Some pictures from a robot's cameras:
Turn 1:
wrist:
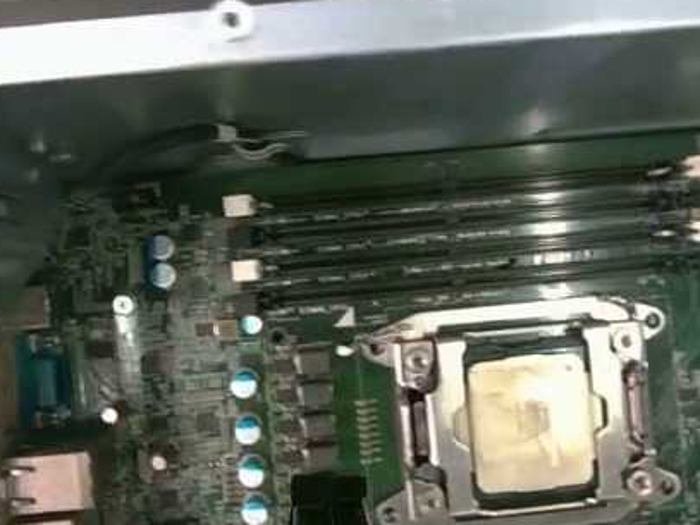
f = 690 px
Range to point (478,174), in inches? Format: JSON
{"estimate_in": 9.1}
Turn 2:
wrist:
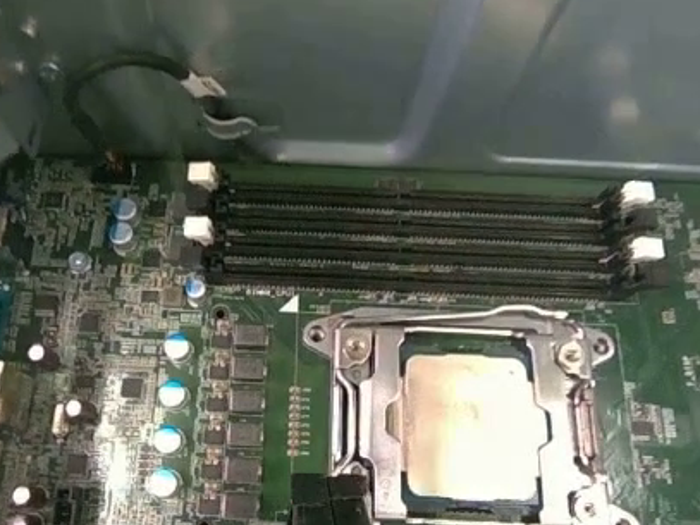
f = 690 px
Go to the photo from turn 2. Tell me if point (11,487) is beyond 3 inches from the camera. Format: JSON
{"estimate": true}
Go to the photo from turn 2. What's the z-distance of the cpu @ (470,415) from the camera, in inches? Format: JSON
{"estimate_in": 8.4}
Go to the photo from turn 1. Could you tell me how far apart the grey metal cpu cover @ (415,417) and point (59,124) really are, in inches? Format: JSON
{"estimate_in": 5.6}
